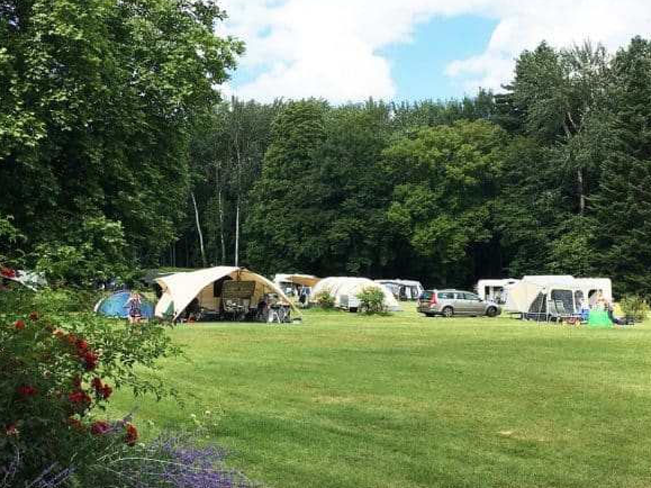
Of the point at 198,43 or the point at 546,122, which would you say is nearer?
the point at 198,43

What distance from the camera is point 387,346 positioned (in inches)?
714

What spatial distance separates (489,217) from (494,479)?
176 ft

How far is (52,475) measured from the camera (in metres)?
3.98

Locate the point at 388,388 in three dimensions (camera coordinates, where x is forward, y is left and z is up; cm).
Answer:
(1131, -87, -198)

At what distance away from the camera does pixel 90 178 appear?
1485 cm

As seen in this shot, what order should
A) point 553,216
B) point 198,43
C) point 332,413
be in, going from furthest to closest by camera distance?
point 553,216, point 198,43, point 332,413

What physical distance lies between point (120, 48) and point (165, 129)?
6.98 feet

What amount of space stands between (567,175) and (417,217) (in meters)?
11.0

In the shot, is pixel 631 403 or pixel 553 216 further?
pixel 553 216

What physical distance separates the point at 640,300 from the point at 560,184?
24010 mm

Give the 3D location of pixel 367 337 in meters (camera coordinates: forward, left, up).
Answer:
(20.92, -1.06, -2.38)

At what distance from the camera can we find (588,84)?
60195 mm

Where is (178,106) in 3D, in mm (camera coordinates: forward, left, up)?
(17231, 3164, 2962)

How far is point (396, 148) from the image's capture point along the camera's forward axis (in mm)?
59422

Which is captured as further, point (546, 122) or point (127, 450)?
point (546, 122)

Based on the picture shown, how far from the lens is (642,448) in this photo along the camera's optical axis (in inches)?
307

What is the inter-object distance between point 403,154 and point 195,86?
141ft

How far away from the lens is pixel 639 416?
9.45m

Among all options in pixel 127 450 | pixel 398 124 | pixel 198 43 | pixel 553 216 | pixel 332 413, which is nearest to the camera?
pixel 127 450

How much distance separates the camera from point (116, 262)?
14552mm

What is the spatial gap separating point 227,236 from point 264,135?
8.79 metres

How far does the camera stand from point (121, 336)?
4.70 metres
